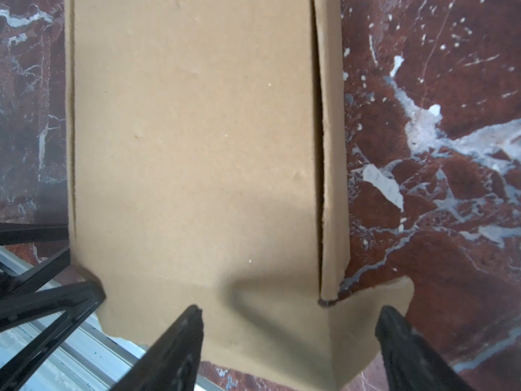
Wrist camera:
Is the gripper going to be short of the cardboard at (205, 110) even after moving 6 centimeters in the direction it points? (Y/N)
N.
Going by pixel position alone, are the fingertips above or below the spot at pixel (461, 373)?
The fingertips appear above the spot at pixel (461, 373) in the photo.
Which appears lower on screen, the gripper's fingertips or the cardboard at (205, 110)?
In the shot, the gripper's fingertips appear lower than the cardboard at (205, 110).
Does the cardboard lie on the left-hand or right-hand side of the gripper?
Left, as far as I can tell.
